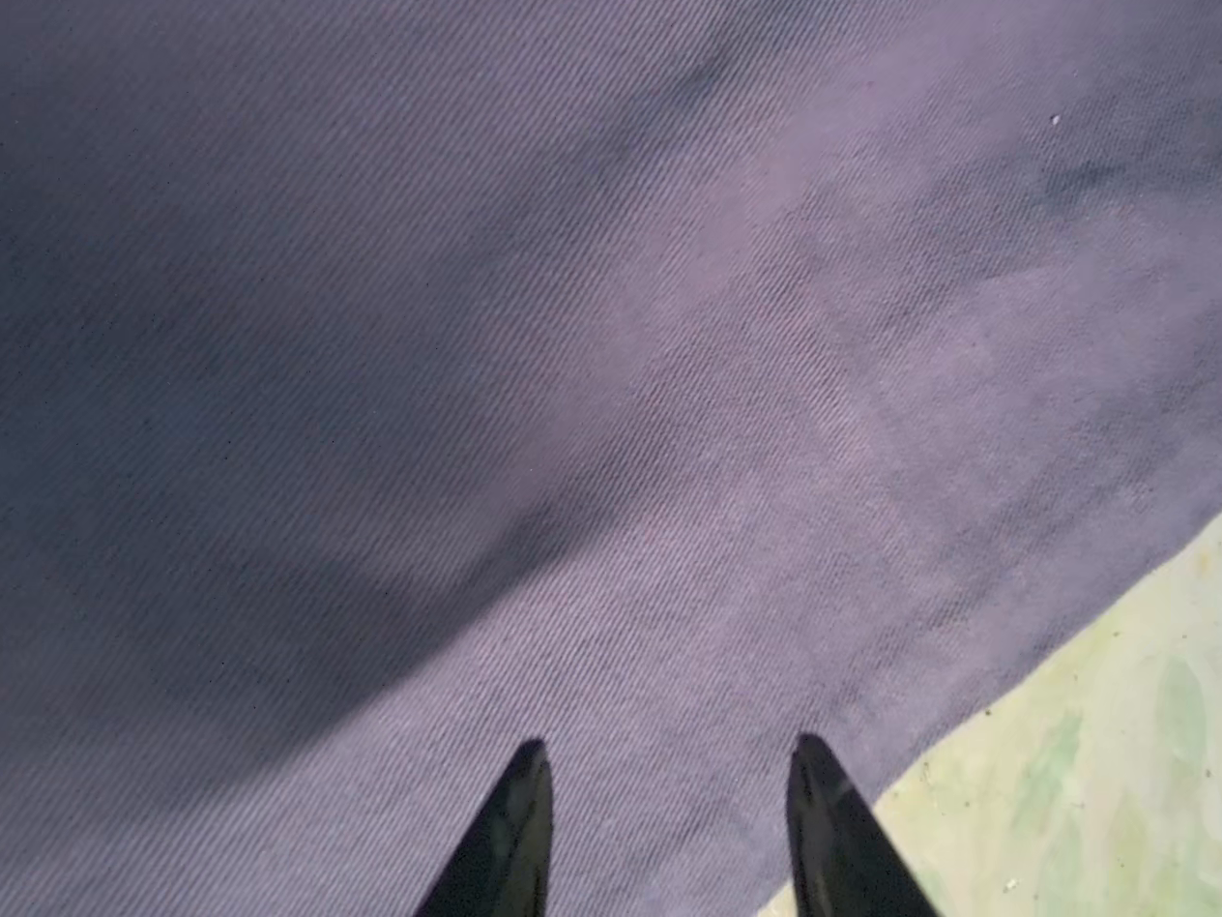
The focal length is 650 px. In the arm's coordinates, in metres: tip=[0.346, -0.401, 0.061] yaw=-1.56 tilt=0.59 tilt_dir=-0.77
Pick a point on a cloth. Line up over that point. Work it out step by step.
Cloth: pixel (571, 250)
Spot straight below the gripper: (570, 636)
Offset right in the picture ≈ 0.000 m
Offset up in the picture ≈ 0.072 m
Picture right, in the arm's axes = (cos(yaw), sin(yaw)) = (cos(-1.56), sin(-1.56)) = (0.011, -1.000)
Picture up, in the arm's axes = (-sin(yaw), cos(yaw)) = (1.000, 0.011)
Move = offset right · picture right + offset up · picture up = 0.000 · (0.011, -1.000) + 0.072 · (1.000, 0.011) = (0.072, 0.001) m
Target = tip + move = (0.346, -0.401) + (0.072, 0.001) = (0.418, -0.400) m
Length of the move = √(0.072² + 0.001²) = 0.072 m
Already lined up (within 0.02 m)? 0.072 ≥ 0.02, so no
